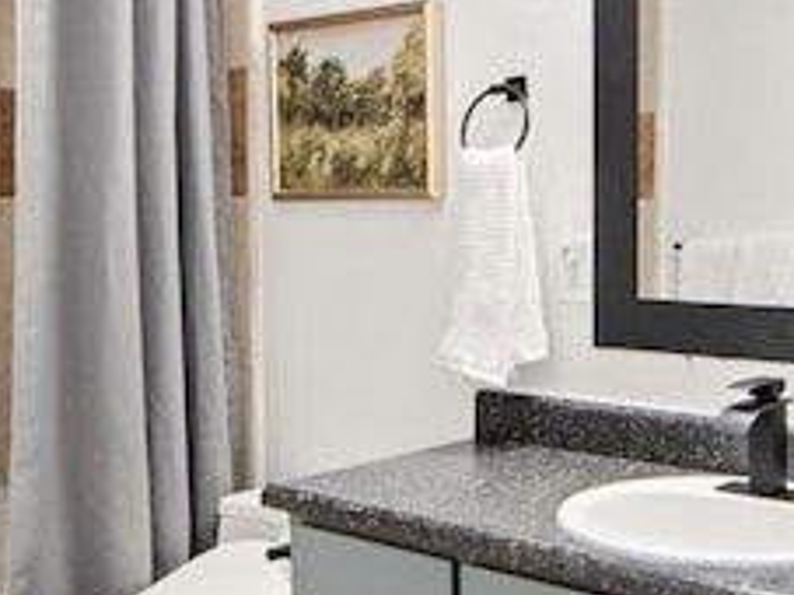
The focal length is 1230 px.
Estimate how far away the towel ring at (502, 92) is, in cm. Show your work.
Edge pixels: (518, 73), (518, 152)
Physical span ≈ 15.1 cm
Apparent span = 152 − 73 = 79 px
Distance from the camera = focal length × physical span ÷ apparent span = 1230 × 15.1 ÷ 79 = 235.1 cm
